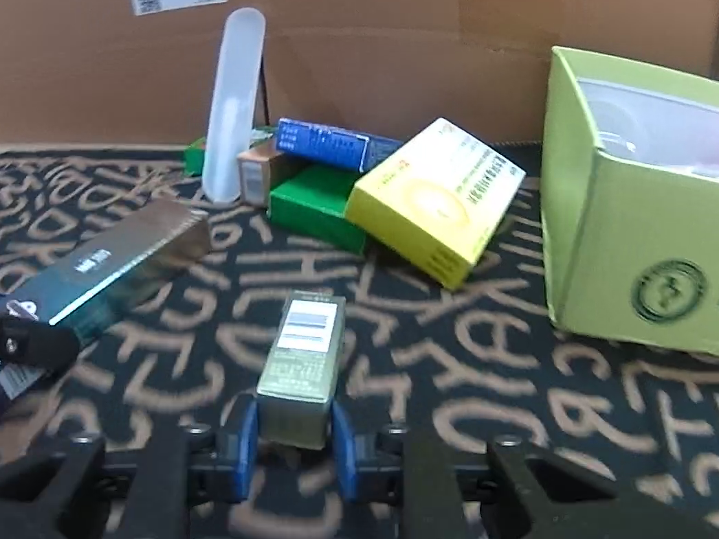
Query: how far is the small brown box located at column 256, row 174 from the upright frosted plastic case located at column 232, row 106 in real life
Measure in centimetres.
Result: 5.1 centimetres
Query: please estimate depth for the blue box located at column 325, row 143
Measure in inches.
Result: 10.2 inches
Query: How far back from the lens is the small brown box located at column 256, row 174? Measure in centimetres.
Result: 27.8 centimetres
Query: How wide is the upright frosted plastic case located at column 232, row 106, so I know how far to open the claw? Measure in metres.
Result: 0.027 metres
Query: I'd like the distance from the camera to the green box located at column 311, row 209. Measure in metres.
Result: 0.259 metres
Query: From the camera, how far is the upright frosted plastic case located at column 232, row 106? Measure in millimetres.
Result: 291 millimetres
